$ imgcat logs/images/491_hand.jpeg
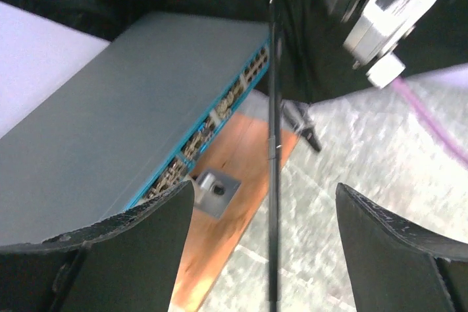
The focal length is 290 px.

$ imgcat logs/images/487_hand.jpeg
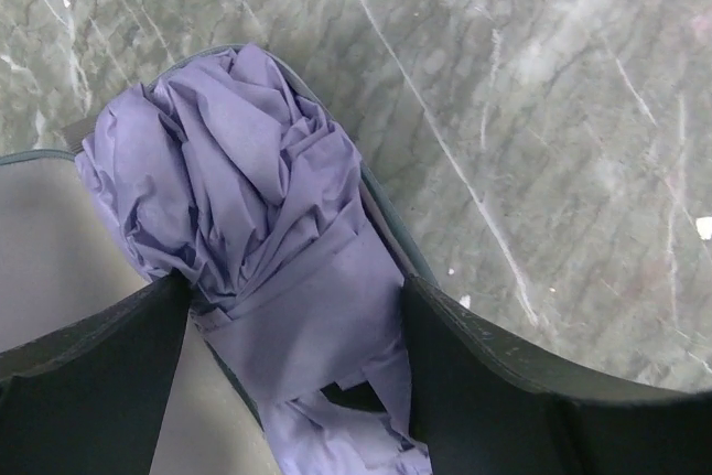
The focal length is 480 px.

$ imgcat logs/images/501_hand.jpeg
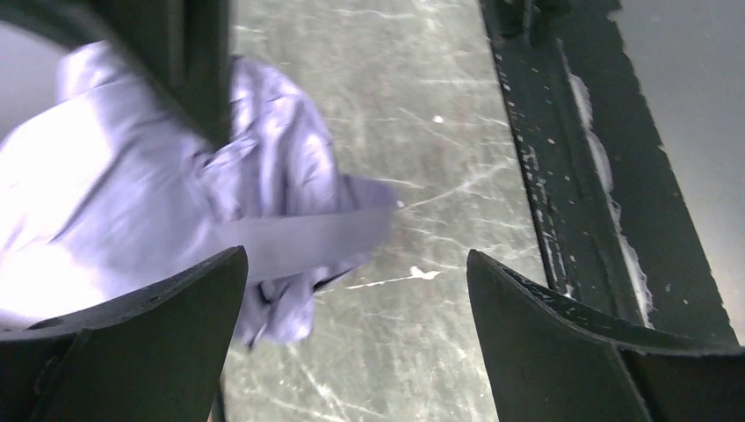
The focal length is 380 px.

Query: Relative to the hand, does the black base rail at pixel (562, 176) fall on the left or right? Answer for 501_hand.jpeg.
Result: right
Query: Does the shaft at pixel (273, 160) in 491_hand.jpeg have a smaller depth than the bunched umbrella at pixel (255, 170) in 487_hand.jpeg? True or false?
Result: false
